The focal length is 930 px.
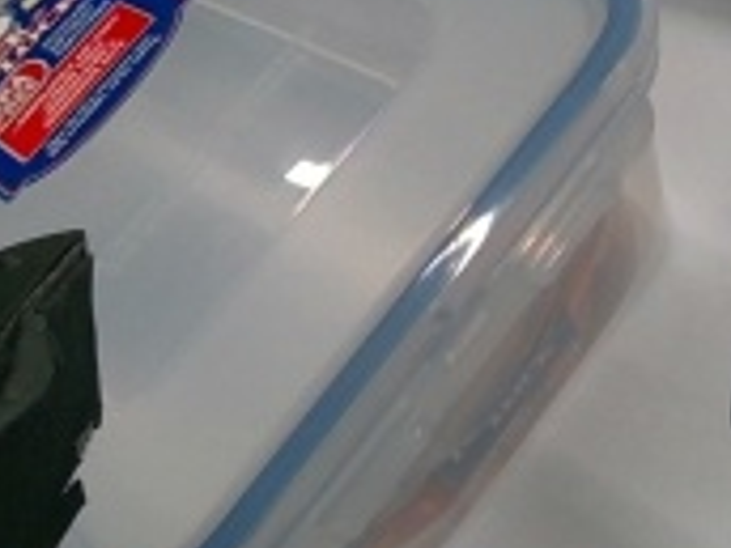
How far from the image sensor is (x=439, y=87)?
133 mm

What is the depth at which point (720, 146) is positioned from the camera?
7.71 inches

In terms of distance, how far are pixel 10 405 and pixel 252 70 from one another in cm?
8.6

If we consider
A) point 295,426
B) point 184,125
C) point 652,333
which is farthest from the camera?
point 652,333

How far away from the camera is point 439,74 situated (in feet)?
0.44

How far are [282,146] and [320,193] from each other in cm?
1.2

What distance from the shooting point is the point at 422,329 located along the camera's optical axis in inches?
4.62

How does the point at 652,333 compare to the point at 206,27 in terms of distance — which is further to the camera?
the point at 652,333

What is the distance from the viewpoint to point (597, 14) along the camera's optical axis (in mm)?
129

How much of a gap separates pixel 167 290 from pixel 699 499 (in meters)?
0.10

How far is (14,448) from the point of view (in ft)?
0.24

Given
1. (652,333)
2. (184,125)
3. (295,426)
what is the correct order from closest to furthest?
(295,426)
(184,125)
(652,333)

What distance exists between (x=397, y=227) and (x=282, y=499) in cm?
3.8

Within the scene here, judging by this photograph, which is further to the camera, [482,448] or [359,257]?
[482,448]

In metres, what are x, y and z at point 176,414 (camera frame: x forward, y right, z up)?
(0.124, -0.025, -0.019)

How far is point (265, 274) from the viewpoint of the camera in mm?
128

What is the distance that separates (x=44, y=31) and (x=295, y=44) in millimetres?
58

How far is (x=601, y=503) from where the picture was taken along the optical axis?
0.563ft

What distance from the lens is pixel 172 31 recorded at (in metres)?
0.16

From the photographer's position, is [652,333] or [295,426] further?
[652,333]

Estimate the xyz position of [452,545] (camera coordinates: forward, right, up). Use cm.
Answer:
(17.8, 1.6, -5.1)

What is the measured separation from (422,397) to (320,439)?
0.59 inches

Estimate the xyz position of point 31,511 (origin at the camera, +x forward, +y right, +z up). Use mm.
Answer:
(77, -28, -20)
